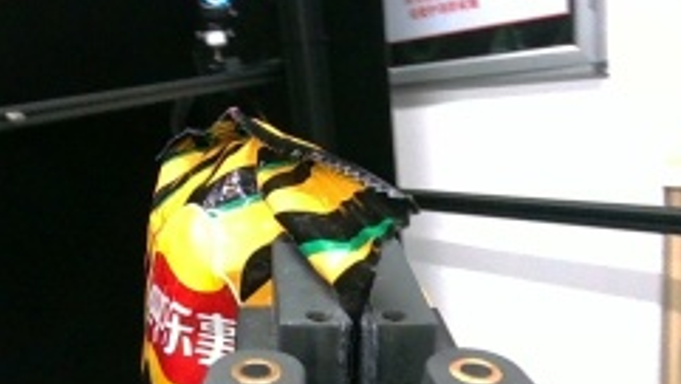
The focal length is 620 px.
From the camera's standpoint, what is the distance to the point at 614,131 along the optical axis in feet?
4.520

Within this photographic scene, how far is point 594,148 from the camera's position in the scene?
1409 mm

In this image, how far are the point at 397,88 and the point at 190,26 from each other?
1.901 feet

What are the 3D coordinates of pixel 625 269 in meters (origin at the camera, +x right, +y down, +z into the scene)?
(0.625, 0.174, 1.410)

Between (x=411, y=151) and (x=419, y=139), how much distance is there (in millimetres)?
42

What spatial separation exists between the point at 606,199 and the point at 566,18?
39.9cm

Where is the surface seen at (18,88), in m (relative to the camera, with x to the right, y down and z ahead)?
(-0.626, -0.202, 1.150)

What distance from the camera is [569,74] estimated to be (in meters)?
1.409

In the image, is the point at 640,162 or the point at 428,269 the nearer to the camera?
the point at 640,162

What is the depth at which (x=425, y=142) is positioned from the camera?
1.680m

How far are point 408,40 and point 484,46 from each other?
20.8cm

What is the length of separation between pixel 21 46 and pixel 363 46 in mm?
734

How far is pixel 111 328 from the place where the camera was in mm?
1334

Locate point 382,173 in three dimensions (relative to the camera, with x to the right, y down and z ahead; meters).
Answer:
(0.098, -0.042, 1.502)

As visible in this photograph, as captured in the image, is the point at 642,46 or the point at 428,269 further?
the point at 428,269

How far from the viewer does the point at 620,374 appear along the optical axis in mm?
1467

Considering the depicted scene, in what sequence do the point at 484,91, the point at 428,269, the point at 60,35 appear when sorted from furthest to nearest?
the point at 428,269 > the point at 484,91 > the point at 60,35

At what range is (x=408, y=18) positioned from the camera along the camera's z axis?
160.7 centimetres

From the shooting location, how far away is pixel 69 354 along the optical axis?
1.265m

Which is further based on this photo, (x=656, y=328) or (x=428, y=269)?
(x=428, y=269)

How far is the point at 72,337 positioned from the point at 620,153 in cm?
124.4

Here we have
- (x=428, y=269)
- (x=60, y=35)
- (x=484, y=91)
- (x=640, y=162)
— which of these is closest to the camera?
(x=60, y=35)

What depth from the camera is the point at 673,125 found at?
131.9 cm
